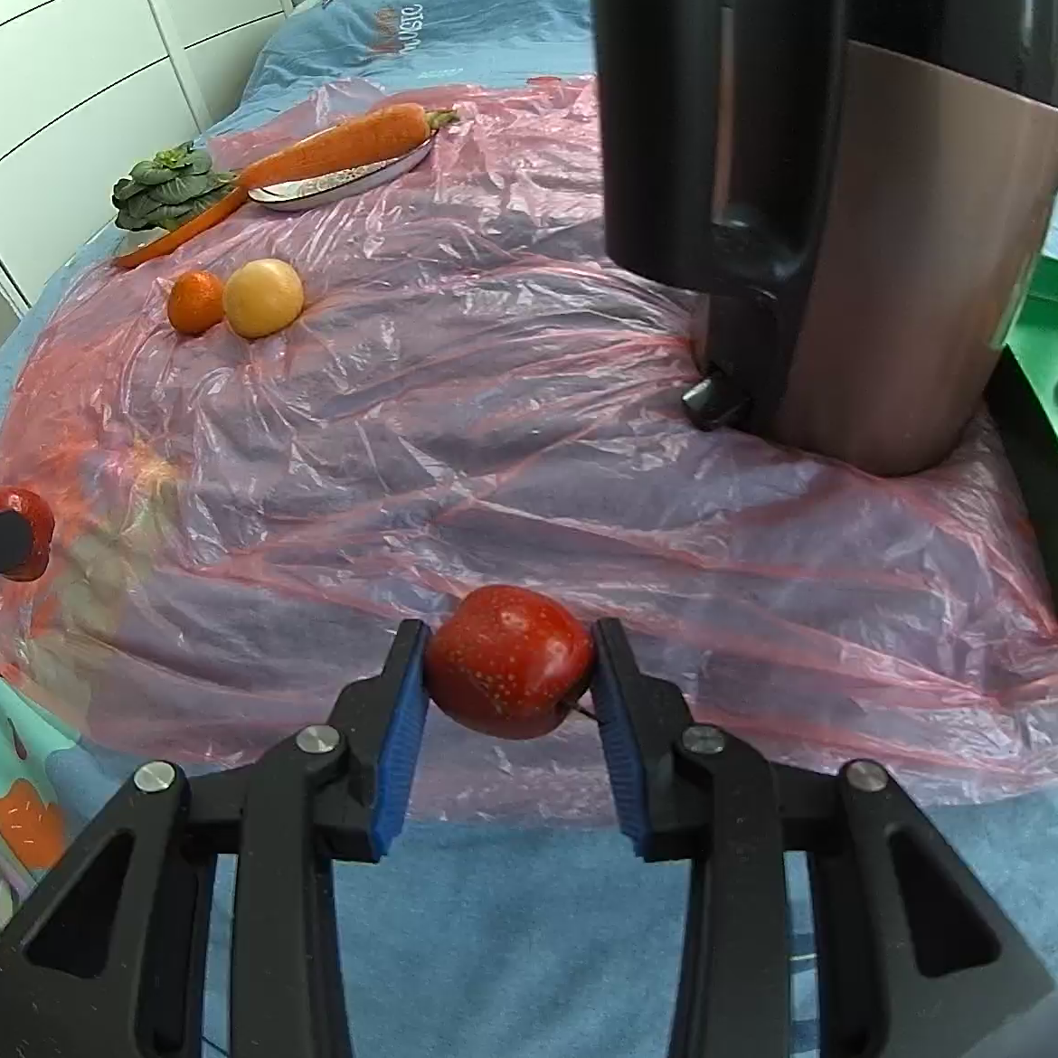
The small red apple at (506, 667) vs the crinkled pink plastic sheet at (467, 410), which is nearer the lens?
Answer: small red apple
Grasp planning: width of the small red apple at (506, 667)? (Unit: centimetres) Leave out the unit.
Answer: 2.9
